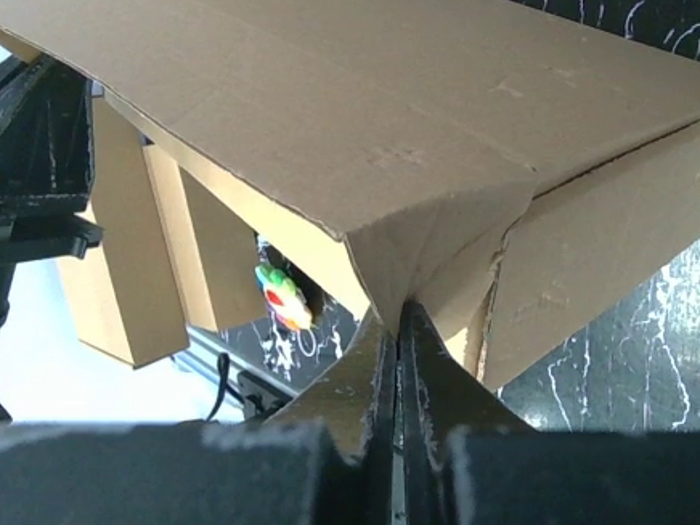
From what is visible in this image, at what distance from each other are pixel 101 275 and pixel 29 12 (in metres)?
0.442

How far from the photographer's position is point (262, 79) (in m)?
0.171

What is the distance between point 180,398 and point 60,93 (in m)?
0.704

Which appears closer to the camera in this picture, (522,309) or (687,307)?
(522,309)

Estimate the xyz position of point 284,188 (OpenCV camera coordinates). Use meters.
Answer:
(-0.013, -0.015, 0.125)

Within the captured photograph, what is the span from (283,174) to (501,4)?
0.778 feet

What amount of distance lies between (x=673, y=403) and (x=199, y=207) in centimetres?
42.6

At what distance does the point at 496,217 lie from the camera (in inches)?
5.33

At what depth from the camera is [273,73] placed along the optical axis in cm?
17.5

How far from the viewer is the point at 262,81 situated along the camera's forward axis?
169 mm

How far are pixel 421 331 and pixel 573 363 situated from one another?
11.33 inches

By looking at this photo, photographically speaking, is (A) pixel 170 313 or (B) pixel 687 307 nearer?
(B) pixel 687 307

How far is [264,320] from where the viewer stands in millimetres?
663

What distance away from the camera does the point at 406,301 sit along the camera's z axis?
0.422 ft

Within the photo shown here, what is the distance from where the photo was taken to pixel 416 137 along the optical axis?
147 millimetres

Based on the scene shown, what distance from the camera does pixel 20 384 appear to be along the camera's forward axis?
2.624ft

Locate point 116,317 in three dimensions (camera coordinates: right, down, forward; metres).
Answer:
(-0.224, 0.052, 0.631)

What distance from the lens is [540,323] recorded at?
17.7 centimetres

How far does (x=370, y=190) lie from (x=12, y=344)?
2.549 ft

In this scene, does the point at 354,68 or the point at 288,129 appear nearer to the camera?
the point at 288,129

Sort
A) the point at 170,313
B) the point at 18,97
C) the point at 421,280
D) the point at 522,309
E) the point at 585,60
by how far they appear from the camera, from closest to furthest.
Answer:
the point at 421,280 < the point at 522,309 < the point at 585,60 < the point at 18,97 < the point at 170,313

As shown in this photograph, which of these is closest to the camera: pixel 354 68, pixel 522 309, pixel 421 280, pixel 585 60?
pixel 421 280

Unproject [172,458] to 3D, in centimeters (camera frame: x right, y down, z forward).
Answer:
(-0.9, 1.0, 3.5)
